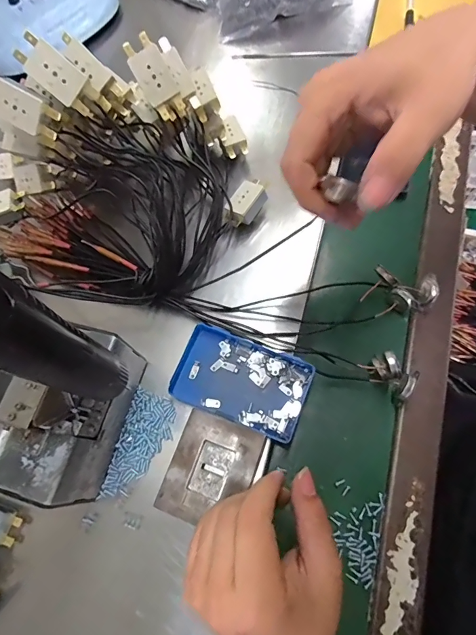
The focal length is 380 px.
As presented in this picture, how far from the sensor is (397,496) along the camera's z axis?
0.321 metres

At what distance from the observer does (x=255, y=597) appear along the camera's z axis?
0.635 feet

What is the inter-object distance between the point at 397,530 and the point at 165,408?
8.53 inches

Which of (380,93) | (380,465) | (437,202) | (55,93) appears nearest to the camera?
(380,93)

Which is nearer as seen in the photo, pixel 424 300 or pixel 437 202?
pixel 424 300

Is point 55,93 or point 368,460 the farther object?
point 368,460

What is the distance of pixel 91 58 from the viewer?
0.307 m

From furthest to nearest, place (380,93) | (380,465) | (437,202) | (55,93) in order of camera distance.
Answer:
(437,202) → (380,465) → (55,93) → (380,93)

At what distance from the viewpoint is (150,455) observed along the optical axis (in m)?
0.327

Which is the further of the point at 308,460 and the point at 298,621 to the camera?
the point at 308,460

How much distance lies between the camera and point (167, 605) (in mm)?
289

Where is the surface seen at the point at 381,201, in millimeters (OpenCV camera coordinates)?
(73, -59, 195)

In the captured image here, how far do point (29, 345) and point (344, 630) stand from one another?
1.104 feet

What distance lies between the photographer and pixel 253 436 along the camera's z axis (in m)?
0.305

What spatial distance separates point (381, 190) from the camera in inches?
7.59

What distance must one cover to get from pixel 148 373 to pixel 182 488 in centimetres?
10.9

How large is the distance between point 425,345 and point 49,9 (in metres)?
0.637

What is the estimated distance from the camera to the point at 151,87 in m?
0.310

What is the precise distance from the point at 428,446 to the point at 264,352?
0.164 meters

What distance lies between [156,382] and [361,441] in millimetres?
193

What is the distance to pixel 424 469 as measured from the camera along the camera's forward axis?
327 millimetres

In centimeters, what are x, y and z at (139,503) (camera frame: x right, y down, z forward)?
(-8.1, 15.3, 31.5)

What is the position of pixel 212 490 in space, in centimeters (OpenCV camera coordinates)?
(-2.0, 13.4, 29.7)
